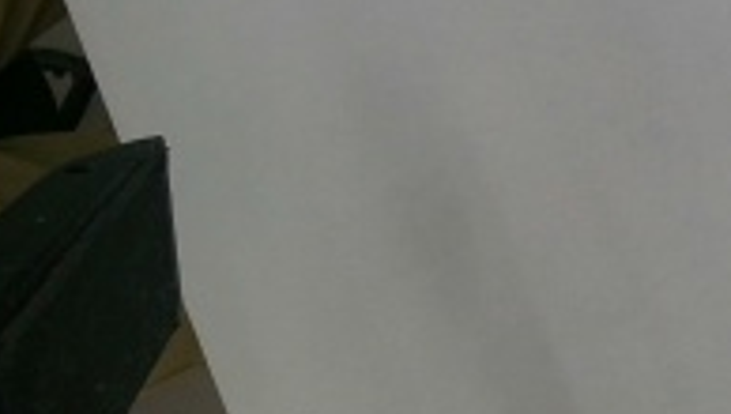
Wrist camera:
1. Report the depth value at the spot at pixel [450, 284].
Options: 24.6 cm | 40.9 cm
24.6 cm
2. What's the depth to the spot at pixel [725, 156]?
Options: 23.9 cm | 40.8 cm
23.9 cm
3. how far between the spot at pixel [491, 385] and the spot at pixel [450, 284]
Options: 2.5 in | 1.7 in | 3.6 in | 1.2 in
1.2 in
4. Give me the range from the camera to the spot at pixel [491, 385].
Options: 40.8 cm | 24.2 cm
24.2 cm
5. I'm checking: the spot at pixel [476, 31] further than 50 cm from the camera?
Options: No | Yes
No
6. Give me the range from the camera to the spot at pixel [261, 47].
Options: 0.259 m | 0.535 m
0.259 m
